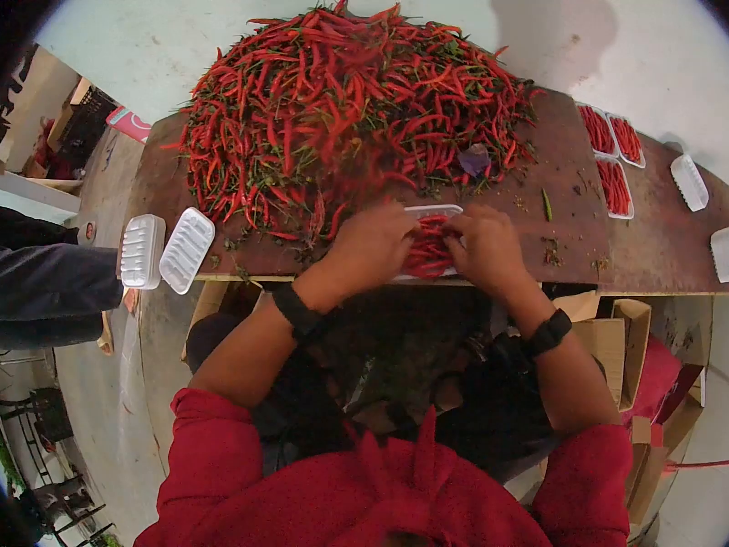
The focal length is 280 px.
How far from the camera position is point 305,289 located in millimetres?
280

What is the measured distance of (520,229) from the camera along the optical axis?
364 mm

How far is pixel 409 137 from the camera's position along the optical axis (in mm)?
367

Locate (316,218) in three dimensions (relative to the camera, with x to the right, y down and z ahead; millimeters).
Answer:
(-67, -76, 381)

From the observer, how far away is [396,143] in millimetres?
371

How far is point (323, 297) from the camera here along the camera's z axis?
0.276m

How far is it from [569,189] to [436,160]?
235 millimetres

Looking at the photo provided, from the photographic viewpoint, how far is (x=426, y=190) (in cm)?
38.4

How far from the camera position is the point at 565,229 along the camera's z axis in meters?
0.353

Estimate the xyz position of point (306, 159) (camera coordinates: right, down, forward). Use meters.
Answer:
(-0.080, -0.155, 0.355)

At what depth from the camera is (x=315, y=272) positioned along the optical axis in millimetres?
288

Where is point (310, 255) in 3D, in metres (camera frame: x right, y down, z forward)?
(-0.076, -0.025, 0.390)

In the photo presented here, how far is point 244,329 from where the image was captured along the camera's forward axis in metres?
0.264

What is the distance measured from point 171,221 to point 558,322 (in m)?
0.626
